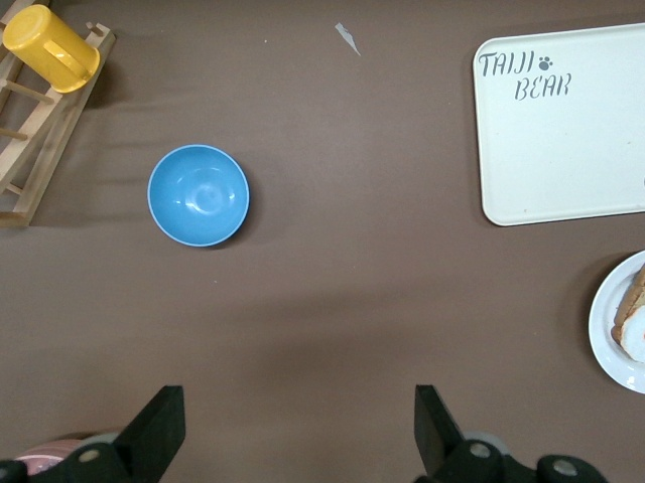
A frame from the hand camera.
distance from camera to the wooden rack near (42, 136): 0.55 m
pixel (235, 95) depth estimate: 0.56 m
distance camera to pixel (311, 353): 0.59 m
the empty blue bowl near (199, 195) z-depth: 0.56 m
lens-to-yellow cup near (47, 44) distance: 0.44 m
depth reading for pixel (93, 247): 0.57 m
